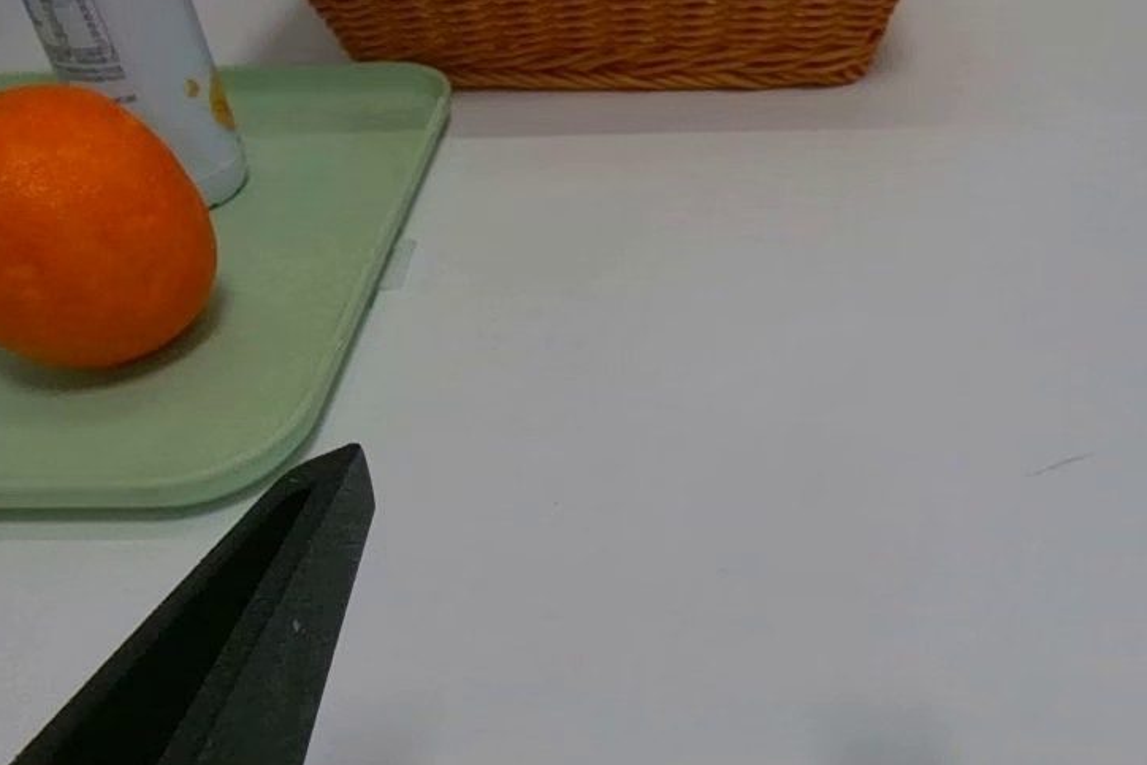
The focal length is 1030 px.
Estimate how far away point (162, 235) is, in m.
0.282
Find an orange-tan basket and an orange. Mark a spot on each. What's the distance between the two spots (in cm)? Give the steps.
Orange-tan basket: at (591, 18), depth ~ 41.1 cm
Orange: at (49, 200), depth ~ 26.0 cm
Difference in the image plane ~ 17.4 cm
Depth difference = 41.1 - 26.0 = 15.1 cm
Total distance = sqrt(difference in the image plane**2 + depth difference**2) = sqrt(17.4**2 + 15.1**2) = 23.0 cm
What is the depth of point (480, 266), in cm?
34.4
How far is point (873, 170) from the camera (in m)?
0.382
